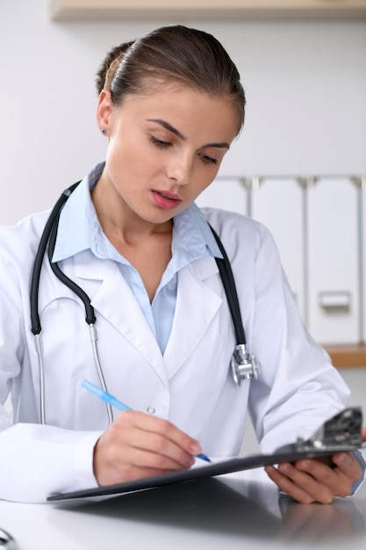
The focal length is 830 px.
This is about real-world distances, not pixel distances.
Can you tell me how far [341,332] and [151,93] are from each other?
54.3 inches

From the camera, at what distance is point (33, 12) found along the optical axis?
2576 millimetres

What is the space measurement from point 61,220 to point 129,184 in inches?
7.0

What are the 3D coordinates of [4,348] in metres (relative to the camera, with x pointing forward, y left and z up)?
(1.28, 0.27, -0.11)

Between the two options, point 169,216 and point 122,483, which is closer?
point 122,483

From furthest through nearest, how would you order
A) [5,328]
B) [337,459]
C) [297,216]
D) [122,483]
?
[297,216] → [5,328] → [337,459] → [122,483]

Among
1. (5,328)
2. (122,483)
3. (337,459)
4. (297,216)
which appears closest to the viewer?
(122,483)

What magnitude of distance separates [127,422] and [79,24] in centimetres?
188

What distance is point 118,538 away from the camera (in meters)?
0.90

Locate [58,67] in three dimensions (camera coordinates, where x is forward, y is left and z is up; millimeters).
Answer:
(2600, 391, 651)

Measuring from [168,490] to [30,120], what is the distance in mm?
1752

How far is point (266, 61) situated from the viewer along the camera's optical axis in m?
2.67

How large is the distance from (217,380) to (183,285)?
175 mm

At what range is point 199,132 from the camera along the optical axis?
4.11ft

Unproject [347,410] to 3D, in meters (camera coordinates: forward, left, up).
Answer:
(0.88, -0.17, -0.14)

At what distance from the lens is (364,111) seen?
2.69 metres

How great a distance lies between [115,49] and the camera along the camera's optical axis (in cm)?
146

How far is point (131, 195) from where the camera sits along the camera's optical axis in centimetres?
133

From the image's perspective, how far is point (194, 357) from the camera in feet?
4.61

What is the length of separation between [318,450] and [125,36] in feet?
6.63

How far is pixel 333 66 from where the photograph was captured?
2695 millimetres

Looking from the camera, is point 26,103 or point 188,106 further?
point 26,103

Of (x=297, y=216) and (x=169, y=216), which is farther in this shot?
(x=297, y=216)
